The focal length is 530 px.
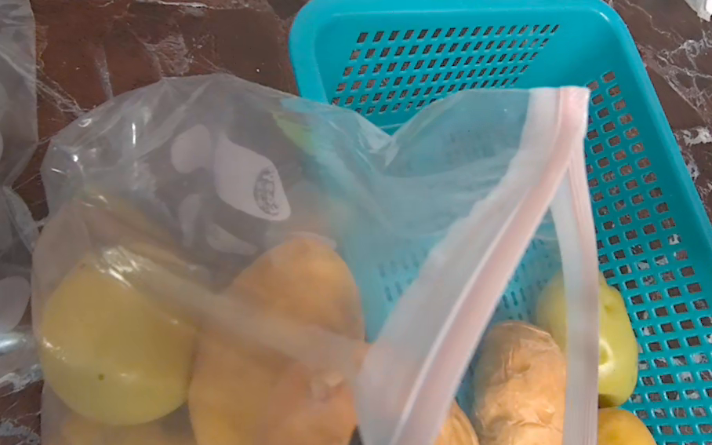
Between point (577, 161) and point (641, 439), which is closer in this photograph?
point (577, 161)

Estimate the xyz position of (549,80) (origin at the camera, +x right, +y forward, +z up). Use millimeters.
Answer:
(157, 407, 108)

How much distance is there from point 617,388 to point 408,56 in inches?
9.72

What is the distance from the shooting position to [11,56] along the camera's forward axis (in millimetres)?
291

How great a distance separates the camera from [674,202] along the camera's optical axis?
349mm

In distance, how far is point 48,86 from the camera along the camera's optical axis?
0.302m

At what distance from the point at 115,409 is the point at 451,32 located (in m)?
0.254

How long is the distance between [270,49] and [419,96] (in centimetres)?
11.0

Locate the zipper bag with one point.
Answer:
(210, 173)

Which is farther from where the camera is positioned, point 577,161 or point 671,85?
point 671,85

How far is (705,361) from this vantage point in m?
0.355

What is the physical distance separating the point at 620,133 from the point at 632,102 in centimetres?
2.2

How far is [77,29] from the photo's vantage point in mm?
315

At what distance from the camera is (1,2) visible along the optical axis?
0.962 ft

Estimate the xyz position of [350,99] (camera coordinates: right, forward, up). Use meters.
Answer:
(-0.002, 0.339, 0.077)

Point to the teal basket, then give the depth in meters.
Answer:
[455,16], 0.304 meters

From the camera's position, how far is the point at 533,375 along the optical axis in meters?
0.319

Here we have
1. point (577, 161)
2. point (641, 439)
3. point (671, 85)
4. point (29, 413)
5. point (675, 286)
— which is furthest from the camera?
point (671, 85)

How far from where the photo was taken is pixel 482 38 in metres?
0.333
